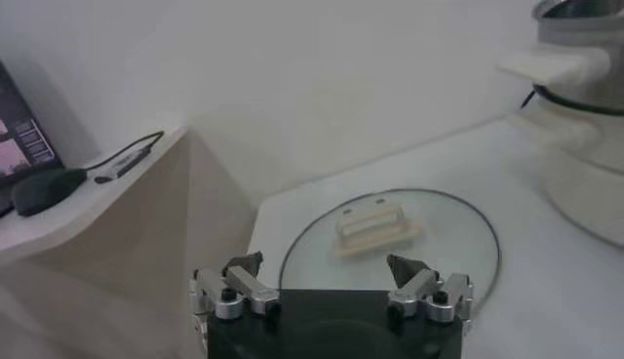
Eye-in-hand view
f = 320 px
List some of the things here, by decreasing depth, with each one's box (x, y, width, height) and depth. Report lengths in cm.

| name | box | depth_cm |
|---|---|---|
| glass pot lid | [280, 189, 220, 123] | 40.4 |
| black computer mouse | [12, 169, 75, 48] | 39.6 |

